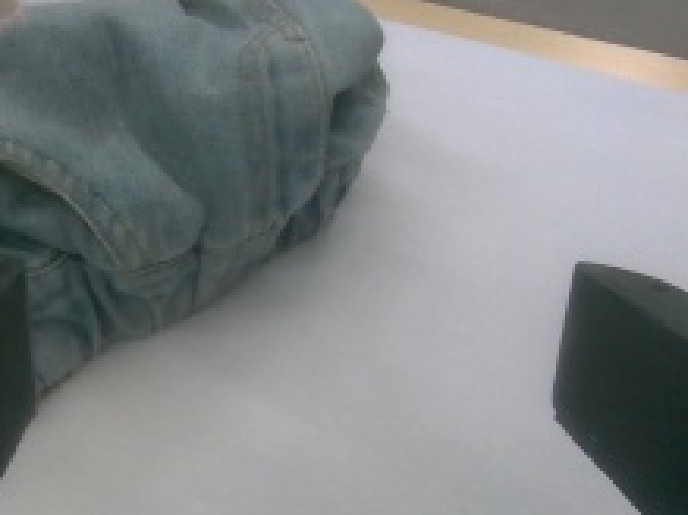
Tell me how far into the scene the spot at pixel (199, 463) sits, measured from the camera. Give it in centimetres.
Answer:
22.5
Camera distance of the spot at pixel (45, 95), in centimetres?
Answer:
21.1
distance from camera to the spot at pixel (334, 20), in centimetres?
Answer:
25.8
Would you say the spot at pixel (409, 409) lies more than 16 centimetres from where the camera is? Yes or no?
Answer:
Yes
